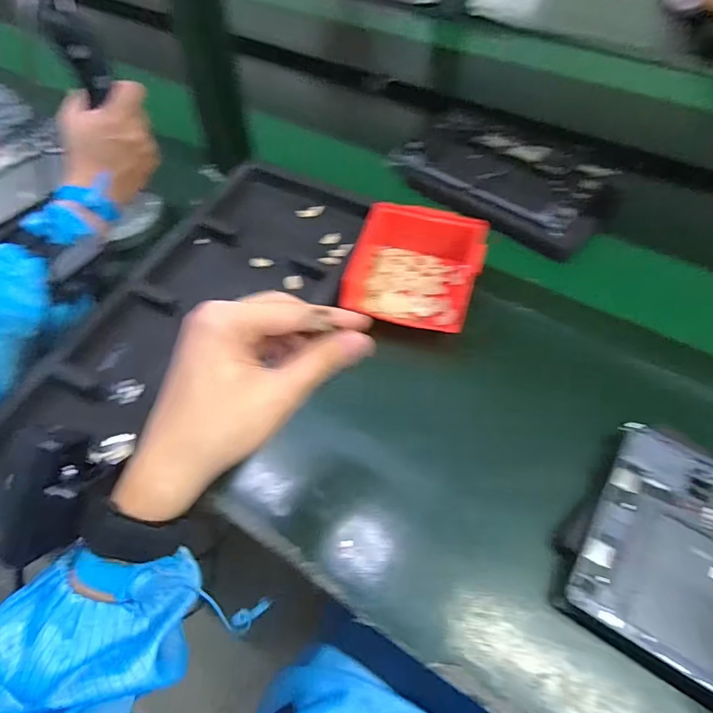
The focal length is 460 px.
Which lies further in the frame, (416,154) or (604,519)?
(416,154)

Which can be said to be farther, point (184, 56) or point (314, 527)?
point (184, 56)

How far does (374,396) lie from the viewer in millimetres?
502

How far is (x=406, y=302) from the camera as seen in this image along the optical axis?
525mm

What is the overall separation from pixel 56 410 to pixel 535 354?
1.629ft

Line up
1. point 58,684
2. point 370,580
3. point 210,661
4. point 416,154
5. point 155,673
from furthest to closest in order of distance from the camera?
1. point 210,661
2. point 416,154
3. point 370,580
4. point 155,673
5. point 58,684

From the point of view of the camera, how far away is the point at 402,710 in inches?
17.63

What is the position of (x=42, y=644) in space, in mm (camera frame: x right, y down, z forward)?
(-157, 144, 232)

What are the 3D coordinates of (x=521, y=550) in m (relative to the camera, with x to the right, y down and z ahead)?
(0.160, 0.188, 0.450)

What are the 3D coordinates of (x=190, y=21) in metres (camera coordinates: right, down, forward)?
(-0.184, -0.370, 0.512)

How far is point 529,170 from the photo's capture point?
2.089 feet

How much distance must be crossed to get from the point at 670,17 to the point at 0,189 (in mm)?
1316

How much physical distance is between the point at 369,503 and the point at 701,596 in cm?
28.1

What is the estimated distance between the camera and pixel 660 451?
0.394 meters

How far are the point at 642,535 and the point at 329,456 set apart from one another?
0.286m

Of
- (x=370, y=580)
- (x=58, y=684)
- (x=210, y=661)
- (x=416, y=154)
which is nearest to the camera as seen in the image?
(x=58, y=684)

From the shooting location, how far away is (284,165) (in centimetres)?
64.2

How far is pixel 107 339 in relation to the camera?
49.0 centimetres

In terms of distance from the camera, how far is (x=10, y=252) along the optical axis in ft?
1.549

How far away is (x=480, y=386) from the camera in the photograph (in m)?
0.493

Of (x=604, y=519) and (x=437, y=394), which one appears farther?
(x=437, y=394)

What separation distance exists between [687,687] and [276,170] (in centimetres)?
67.0

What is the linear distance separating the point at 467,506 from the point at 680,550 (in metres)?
0.177
